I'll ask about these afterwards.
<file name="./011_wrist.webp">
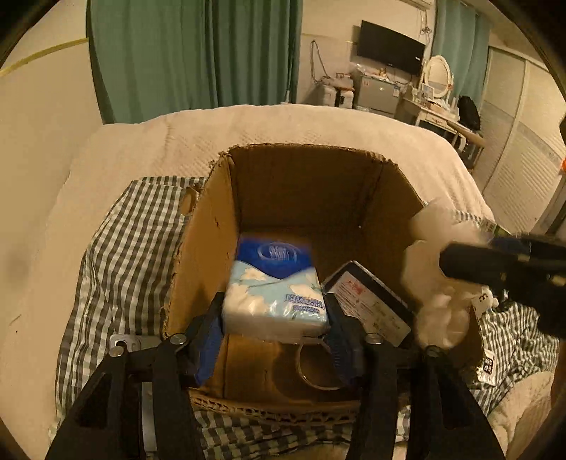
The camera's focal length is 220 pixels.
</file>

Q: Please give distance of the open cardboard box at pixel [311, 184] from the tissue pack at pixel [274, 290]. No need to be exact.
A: 8 in
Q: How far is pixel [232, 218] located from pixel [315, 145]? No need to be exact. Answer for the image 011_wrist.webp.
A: 5 in
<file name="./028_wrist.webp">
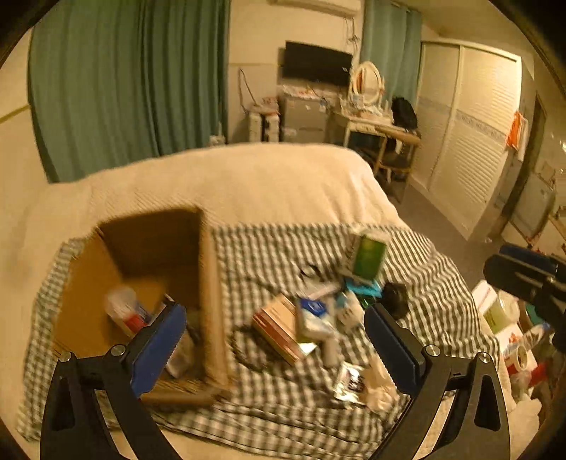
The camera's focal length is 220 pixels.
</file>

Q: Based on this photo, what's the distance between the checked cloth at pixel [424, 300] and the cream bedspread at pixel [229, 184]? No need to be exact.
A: 20 in
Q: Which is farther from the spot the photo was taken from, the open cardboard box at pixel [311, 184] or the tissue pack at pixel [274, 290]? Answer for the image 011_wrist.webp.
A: the open cardboard box
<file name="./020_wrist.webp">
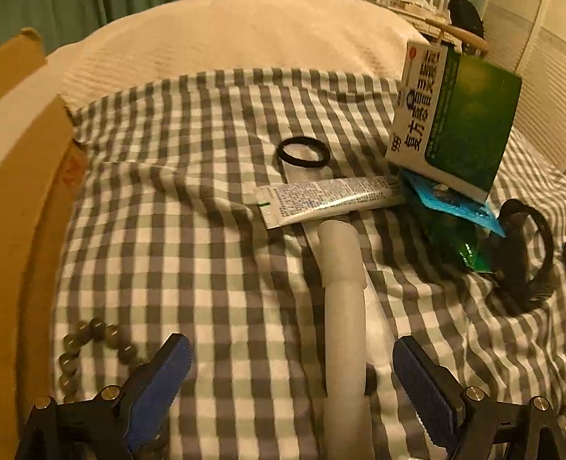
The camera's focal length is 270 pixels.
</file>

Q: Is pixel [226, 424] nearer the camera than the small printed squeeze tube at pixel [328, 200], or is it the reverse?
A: pixel [226, 424]
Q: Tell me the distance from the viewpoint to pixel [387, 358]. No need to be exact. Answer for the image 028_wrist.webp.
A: 3 in
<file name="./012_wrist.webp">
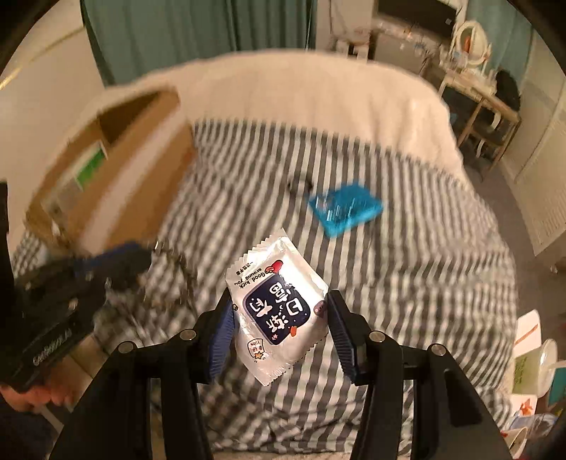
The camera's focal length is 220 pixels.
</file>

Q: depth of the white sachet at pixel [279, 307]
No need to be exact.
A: 4 in
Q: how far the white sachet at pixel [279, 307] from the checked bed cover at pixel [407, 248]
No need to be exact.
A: 8 in
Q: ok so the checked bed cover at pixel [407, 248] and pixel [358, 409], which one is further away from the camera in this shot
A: the checked bed cover at pixel [407, 248]
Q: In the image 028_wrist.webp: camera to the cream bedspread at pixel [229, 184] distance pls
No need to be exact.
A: 21 in
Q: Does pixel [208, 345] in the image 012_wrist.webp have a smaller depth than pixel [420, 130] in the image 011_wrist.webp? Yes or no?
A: yes
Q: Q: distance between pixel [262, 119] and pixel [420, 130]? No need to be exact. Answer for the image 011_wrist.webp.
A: 21 in
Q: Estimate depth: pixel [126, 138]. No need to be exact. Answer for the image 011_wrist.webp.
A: 19 in
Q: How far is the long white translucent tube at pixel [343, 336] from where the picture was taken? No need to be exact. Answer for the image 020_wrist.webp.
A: 4 in
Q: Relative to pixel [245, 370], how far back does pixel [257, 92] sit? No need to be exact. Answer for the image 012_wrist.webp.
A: 8 in
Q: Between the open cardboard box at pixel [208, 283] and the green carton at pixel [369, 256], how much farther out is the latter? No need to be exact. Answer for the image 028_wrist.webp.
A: 4 in
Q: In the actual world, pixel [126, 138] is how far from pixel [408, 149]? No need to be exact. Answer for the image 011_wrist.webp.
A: 31 in
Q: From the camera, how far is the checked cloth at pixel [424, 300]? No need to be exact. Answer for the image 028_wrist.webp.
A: 14 in
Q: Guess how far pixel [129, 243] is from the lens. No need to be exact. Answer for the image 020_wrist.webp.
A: 5 in
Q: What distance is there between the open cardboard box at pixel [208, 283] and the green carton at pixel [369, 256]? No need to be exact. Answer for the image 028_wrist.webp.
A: 10 in
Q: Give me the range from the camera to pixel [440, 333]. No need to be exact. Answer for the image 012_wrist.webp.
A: 7 in
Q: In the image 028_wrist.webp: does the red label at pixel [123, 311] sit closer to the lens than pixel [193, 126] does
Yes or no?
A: yes
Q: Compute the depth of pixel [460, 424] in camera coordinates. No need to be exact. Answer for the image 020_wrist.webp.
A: 2 in
